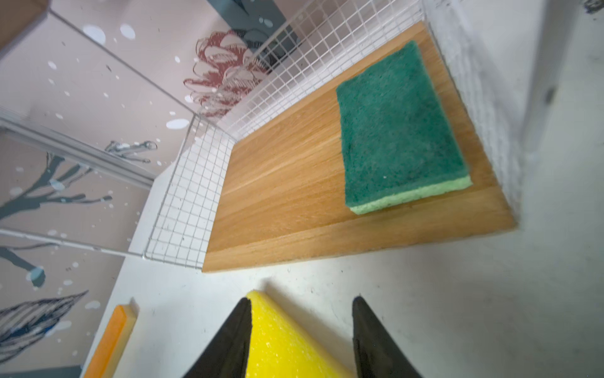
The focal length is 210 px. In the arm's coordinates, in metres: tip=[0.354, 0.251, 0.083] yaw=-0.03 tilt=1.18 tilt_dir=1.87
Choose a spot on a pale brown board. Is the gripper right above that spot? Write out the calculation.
Pale brown board: at (284, 217)
Spot straight below the gripper: (366, 317)
Gap right in the picture: about -0.060 m
Gap up in the picture: about 0.080 m
Picture right, in the arm's axes = (cos(yaw), sin(yaw)) = (cos(-0.03), sin(-0.03)) = (1.000, -0.030)
Picture up, in the arm's axes = (-sin(yaw), cos(yaw)) = (0.030, 1.000)
Move = gap right * picture right + gap up * picture up = -0.060 * (1.000, -0.030) + 0.080 * (0.030, 1.000) = (-0.058, 0.082) m
New position = tip + move = (0.354, 0.251) + (-0.058, 0.082) = (0.296, 0.333) m
Distance to move = sqrt((-0.058)^2 + 0.082^2) = 0.100 m
Lined up (within 0.02 m)? 0.100 >= 0.02, so no
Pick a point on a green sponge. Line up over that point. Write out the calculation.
Green sponge: at (403, 160)
Spot straight below the gripper: (366, 317)
Gap right in the picture: about 0.055 m
Gap up in the picture: about 0.072 m
Picture right, in the arm's axes = (cos(yaw), sin(yaw)) = (cos(-0.03), sin(-0.03)) = (1.000, -0.030)
Picture up, in the arm's axes = (-sin(yaw), cos(yaw)) = (0.030, 1.000)
Move = gap right * picture right + gap up * picture up = 0.055 * (1.000, -0.030) + 0.072 * (0.030, 1.000) = (0.057, 0.070) m
New position = tip + move = (0.354, 0.251) + (0.057, 0.070) = (0.411, 0.321) m
Distance to move = sqrt(0.057^2 + 0.070^2) = 0.090 m
Lined up before the move (within 0.02 m)? 0.090 >= 0.02, so no
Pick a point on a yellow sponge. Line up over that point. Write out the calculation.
Yellow sponge: at (286, 353)
Spot straight below the gripper: (366, 317)
Gap right in the picture: about -0.055 m
Gap up in the picture: about -0.019 m
Picture right, in the arm's axes = (cos(yaw), sin(yaw)) = (cos(-0.03), sin(-0.03)) = (1.000, -0.030)
Picture up, in the arm's axes = (-sin(yaw), cos(yaw)) = (0.030, 1.000)
Move = gap right * picture right + gap up * picture up = -0.055 * (1.000, -0.030) + (-0.019) * (0.030, 1.000) = (-0.056, -0.017) m
New position = tip + move = (0.354, 0.251) + (-0.056, -0.017) = (0.298, 0.234) m
Distance to move = sqrt((-0.056)^2 + (-0.017)^2) = 0.059 m
Lined up before the move (within 0.02 m)? 0.059 >= 0.02, so no
